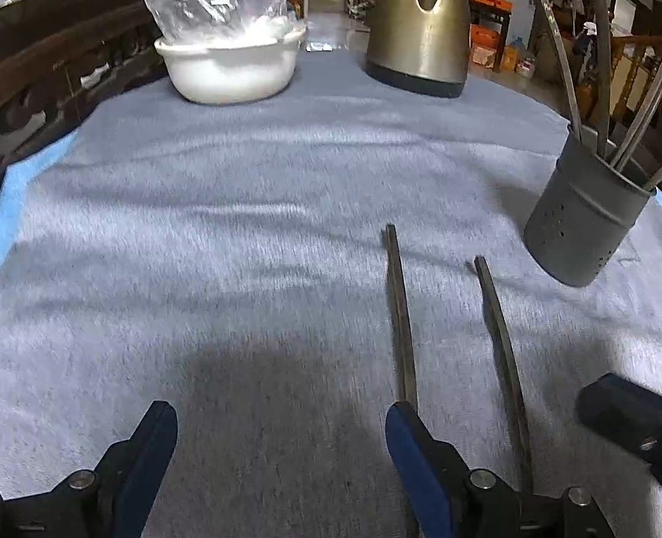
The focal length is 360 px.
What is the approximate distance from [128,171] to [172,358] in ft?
0.628

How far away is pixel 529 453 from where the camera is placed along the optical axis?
15.2 cm

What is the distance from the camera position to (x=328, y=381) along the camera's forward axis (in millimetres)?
171

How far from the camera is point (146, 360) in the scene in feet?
0.543

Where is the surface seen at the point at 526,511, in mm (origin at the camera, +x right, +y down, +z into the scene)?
(48, 53, 62)

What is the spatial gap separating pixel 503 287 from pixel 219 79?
1.130 ft

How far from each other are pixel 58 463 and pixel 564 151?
14.19 inches

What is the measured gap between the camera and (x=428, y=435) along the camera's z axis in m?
0.092

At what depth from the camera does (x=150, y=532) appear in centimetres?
11.0

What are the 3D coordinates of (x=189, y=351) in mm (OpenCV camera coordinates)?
(-72, 42, 173)

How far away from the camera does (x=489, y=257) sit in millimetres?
245

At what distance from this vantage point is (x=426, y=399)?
169 millimetres

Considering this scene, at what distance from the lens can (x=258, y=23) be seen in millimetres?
315

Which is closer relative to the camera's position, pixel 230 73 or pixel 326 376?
pixel 326 376

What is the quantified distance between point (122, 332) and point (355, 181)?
0.204 meters

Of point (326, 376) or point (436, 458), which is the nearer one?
point (436, 458)

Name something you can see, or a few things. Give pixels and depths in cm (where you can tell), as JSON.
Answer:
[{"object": "grey perforated utensil holder", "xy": [587, 209]}, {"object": "brass-coloured kettle", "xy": [419, 19], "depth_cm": 39.5}, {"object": "white bowl", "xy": [232, 67], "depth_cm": 33.9}]

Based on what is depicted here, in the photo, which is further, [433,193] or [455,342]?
[433,193]
